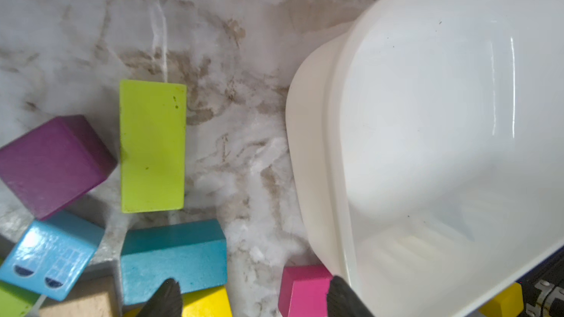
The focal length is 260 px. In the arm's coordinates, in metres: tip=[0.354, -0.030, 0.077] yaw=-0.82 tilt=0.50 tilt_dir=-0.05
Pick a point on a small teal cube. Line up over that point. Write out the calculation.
Small teal cube: pixel (47, 260)
Spot straight below the gripper: (226, 238)
Offset right in the image ~ -0.079 m
Offset up in the image ~ 0.002 m
Image right, in the arm's axes = (cos(yaw), sin(yaw)) = (cos(-0.82), sin(-0.82)) = (0.682, -0.731)
Image up, in the arm's axes = (-sin(yaw), cos(yaw)) = (0.731, 0.682)
Move = offset right * image right + offset up * image up = -0.079 * (0.682, -0.731) + 0.002 * (0.731, 0.682) = (-0.052, 0.059) m
Target = tip + move = (0.354, -0.030) + (-0.052, 0.059) = (0.302, 0.029) m
Length of the move = sqrt((-0.052)**2 + 0.059**2) = 0.079 m
Lined up to begin with (within 0.02 m)? 0.079 >= 0.02, so no
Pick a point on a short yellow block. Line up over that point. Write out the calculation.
Short yellow block: pixel (501, 309)
Spot straight below the gripper: (226, 238)
Offset right in the image ~ 0.237 m
Offset up in the image ~ -0.098 m
Image right, in the arm's axes = (cos(yaw), sin(yaw)) = (cos(-0.82), sin(-0.82)) = (0.682, -0.731)
Image up, in the arm's axes = (-sin(yaw), cos(yaw)) = (0.731, 0.682)
Move = offset right * image right + offset up * image up = 0.237 * (0.682, -0.731) + (-0.098) * (0.731, 0.682) = (0.090, -0.240) m
Target = tip + move = (0.354, -0.030) + (0.090, -0.240) = (0.444, -0.270) m
Length of the move = sqrt(0.090**2 + (-0.240)**2) = 0.256 m
Lined up to begin with (within 0.02 m)? 0.256 >= 0.02, so no
